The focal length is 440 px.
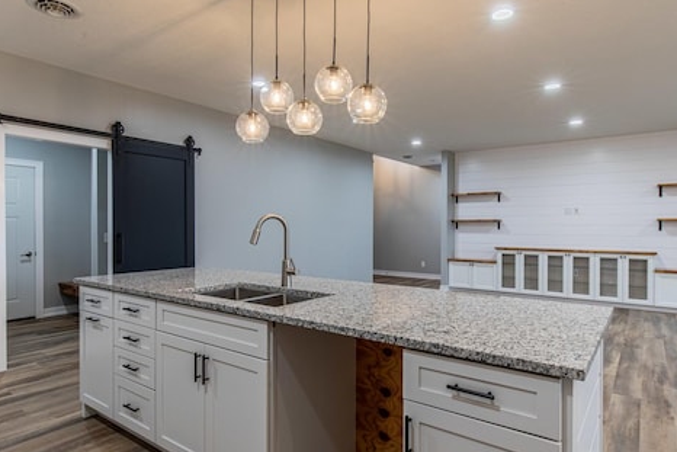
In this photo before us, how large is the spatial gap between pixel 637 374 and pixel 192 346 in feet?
12.0

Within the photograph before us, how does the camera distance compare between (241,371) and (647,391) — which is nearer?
(241,371)

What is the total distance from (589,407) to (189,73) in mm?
4045

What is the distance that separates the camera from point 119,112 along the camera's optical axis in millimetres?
4489

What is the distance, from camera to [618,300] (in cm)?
647

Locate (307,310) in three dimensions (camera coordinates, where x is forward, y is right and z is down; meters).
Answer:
(1.85, -0.13, 0.36)

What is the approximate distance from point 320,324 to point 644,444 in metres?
2.23

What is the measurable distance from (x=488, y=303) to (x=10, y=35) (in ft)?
12.7

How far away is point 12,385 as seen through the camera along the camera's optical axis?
338 cm

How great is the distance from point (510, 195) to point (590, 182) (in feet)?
4.08

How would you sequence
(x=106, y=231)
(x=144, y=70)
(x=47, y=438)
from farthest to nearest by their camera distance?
(x=106, y=231) → (x=144, y=70) → (x=47, y=438)

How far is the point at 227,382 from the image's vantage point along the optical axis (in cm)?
196

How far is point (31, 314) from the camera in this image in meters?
5.73

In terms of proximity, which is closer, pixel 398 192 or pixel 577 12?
pixel 577 12

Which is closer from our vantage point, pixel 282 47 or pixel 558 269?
pixel 282 47

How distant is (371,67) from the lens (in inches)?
154

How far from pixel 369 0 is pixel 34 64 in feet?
10.1

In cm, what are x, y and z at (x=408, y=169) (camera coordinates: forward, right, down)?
(1040, 168, -134)

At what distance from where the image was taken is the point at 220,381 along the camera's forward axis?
1994 mm

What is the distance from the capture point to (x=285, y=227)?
248cm

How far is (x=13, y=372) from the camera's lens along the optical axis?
3.67 metres

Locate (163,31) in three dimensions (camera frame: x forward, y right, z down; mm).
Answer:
(3242, -1284, -1429)

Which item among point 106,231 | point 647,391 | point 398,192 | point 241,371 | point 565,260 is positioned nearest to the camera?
point 241,371
